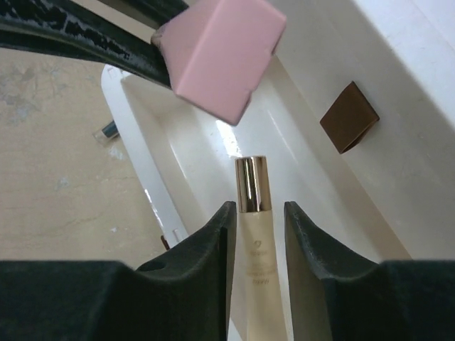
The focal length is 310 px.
Distance from the fingertips to the tan tube @ (263, 289): 4.0 centimetres.
